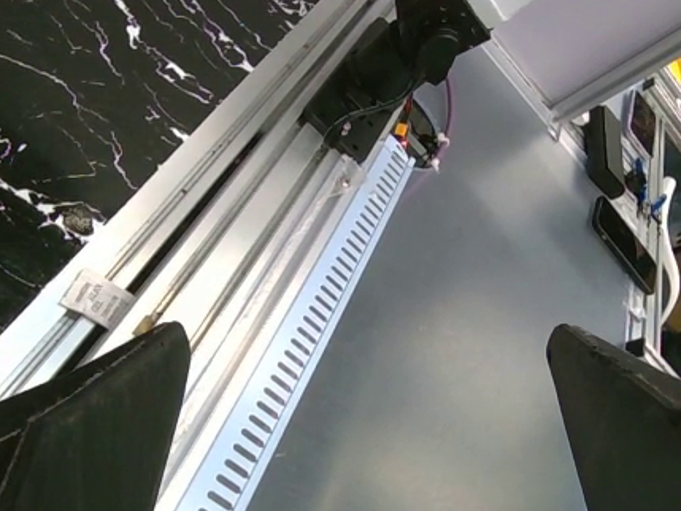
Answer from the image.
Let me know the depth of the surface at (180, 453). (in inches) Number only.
14.4
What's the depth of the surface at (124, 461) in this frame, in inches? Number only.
4.5
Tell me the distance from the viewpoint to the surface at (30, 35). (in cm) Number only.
41.0
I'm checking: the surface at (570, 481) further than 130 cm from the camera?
no
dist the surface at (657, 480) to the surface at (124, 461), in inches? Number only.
3.6
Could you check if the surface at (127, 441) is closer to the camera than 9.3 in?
yes
